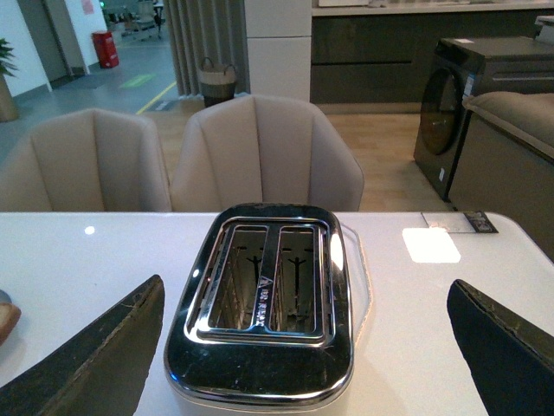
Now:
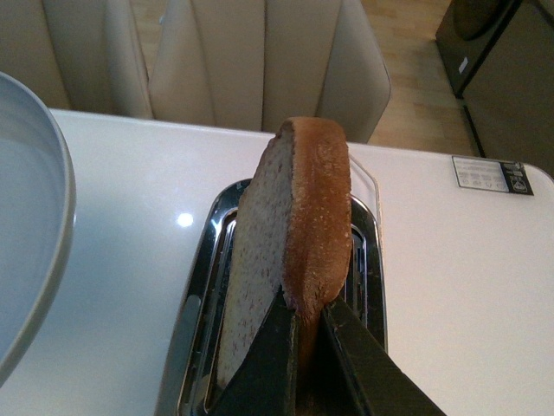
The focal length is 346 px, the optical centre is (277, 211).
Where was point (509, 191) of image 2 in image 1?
[475, 231]
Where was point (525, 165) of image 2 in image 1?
[486, 213]
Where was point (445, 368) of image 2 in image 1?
[442, 372]
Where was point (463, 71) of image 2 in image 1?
[443, 178]
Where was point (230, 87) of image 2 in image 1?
[234, 189]
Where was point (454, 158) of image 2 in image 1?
[423, 213]
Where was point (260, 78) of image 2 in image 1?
[258, 181]
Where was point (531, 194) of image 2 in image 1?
[496, 232]
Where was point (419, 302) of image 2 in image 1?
[408, 319]
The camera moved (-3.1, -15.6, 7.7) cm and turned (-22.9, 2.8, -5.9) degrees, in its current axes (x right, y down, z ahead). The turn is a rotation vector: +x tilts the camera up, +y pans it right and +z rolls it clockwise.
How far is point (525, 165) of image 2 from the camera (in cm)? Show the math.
Match in image 1: (486, 213)
Lens distortion: small
Without the rotation = (486, 213) rotated by (22.9, -2.8, 5.9) degrees = (483, 92)
Shift in y = 92 - 165 = -73 px
Pixels from centre = 92 - 211 = -119 px
Depth = (focal length · move down - pixels from centre · move ahead) / shift = (346 · (-15.6) - (-119) · 7.7) / (-73) = (-5397.6 - (-916.3)) / (-73) = -4481.3 / (-73) = 61.4 cm
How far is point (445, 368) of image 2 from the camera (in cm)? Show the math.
Match in image 1: (442, 372)
Lens distortion: small
Without the rotation = (442, 372) rotated by (22.9, -2.8, 5.9) degrees = (398, 235)
Shift in y = 235 - 368 = -133 px
Pixels from centre = 235 - 211 = 24 px
Depth = (focal length · move down - pixels from centre · move ahead) / shift = (346 · (-15.6) - 24 · 7.7) / (-133) = (-5397.6 - 184.8) / (-133) = -5582.4 / (-133) = 42.0 cm
